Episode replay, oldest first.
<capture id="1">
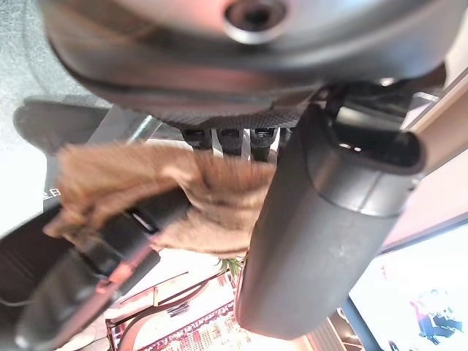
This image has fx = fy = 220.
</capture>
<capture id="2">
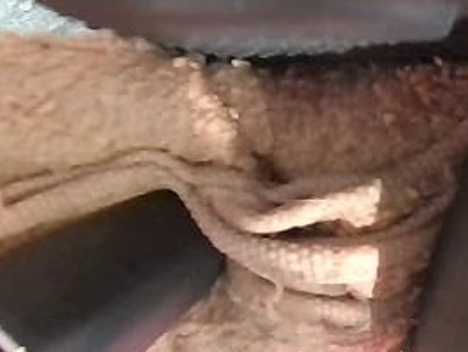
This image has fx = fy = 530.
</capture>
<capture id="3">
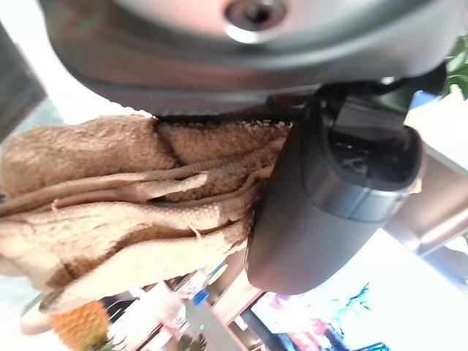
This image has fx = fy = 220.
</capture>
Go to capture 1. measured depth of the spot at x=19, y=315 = 14 centimeters
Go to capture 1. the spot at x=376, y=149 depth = 6 centimeters
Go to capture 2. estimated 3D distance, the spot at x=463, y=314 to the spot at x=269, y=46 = 4 centimeters
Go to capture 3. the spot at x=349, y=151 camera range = 6 centimeters
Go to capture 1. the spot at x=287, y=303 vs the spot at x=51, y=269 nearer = the spot at x=287, y=303
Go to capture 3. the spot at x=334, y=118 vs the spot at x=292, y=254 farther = the spot at x=292, y=254
